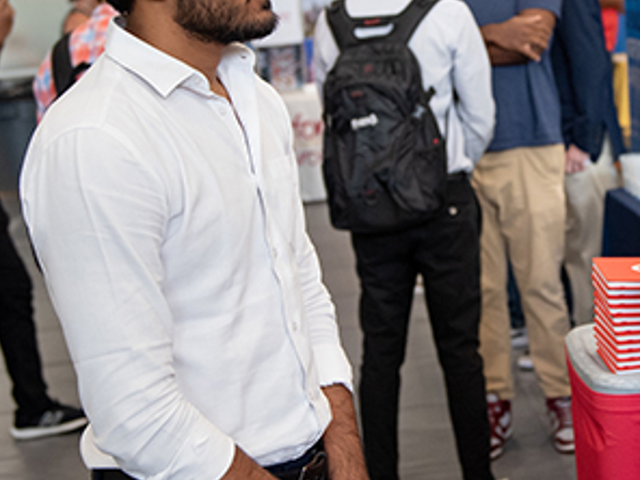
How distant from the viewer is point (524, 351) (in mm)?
4666

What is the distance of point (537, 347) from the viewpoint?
3721mm

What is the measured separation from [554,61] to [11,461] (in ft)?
7.91

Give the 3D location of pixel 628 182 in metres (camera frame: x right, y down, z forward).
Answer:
(1.08, -0.20, 3.83)

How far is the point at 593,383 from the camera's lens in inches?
74.5

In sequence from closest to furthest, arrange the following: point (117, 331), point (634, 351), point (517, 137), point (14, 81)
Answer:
point (117, 331) → point (634, 351) → point (517, 137) → point (14, 81)

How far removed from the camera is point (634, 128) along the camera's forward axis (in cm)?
558

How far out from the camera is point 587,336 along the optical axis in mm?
2106

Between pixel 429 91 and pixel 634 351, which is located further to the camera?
pixel 429 91

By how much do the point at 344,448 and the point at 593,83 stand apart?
270cm

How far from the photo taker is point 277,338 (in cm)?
131

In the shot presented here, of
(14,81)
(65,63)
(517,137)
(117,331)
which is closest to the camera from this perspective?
(117,331)

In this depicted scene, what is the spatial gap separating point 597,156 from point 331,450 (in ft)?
9.97

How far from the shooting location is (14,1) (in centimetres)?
1098

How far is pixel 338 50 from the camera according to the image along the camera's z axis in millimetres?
3053

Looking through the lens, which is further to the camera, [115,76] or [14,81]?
[14,81]

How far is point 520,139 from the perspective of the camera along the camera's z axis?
11.4 ft

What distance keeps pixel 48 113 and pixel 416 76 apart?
5.78 feet

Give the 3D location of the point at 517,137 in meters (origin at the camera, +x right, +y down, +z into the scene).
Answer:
(0.62, -0.32, 3.48)

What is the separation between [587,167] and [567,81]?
480 millimetres

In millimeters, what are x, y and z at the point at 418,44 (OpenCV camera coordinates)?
(261, -520, 2952)

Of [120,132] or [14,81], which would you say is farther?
[14,81]

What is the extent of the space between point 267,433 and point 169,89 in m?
0.40
